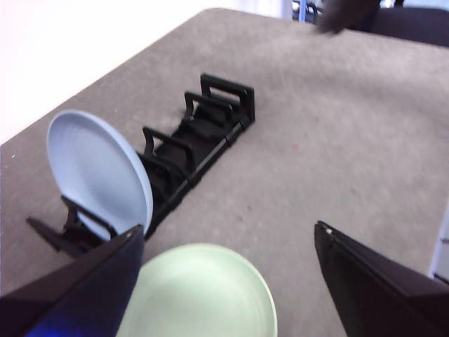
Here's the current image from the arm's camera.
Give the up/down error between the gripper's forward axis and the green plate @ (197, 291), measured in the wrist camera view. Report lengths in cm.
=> 22.3 centimetres down
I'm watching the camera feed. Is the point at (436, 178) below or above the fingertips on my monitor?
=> above
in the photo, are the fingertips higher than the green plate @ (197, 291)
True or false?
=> true
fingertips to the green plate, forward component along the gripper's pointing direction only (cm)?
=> 21.9 centimetres
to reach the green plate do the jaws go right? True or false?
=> false
